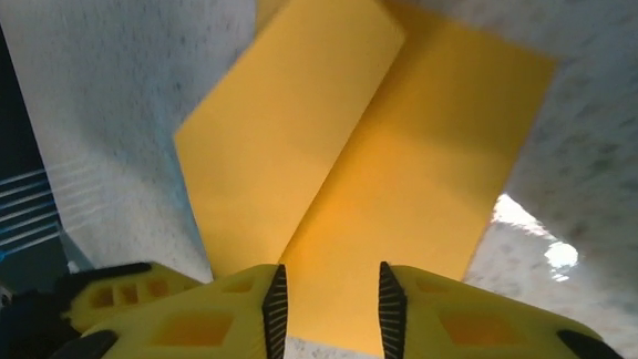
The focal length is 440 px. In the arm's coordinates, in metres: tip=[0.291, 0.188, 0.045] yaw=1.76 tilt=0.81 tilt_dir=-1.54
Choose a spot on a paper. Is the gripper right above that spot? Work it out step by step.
Paper: at (412, 186)
Spot straight below the gripper: (432, 217)
Error right in the image: about -0.007 m
Error up in the image: about 0.007 m
Image right, in the arm's axes = (cos(yaw), sin(yaw)) = (cos(1.76), sin(1.76)) = (-0.188, 0.982)
Image up, in the arm's axes = (-sin(yaw), cos(yaw)) = (-0.982, -0.188)
Move = error right * image right + error up * image up = -0.007 * (-0.188, 0.982) + 0.007 * (-0.982, -0.188) = (-0.006, -0.008) m
New position = tip + move = (0.291, 0.188) + (-0.006, -0.008) = (0.285, 0.180) m
Length of the move = sqrt((-0.006)^2 + (-0.008)^2) = 0.010 m
Lined up (within 0.02 m)? 0.010 < 0.02, so yes
